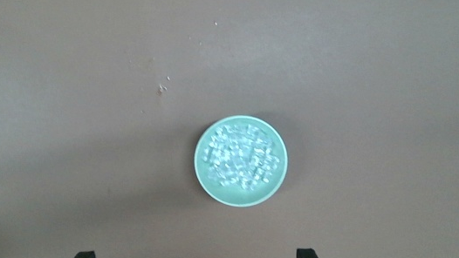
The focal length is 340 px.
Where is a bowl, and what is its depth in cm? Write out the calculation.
Pixel: (240, 161)
Edge pixels: (194, 161), (287, 161)
Apparent span = 287 − 194 = 93 px
Physical span ≈ 13.6 cm
Distance = focal length × physical span / apparent span = 340 × 13.6 / 93 = 49.7 cm
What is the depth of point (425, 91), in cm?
52.5
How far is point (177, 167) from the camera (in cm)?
54.0
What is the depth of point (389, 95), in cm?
52.5
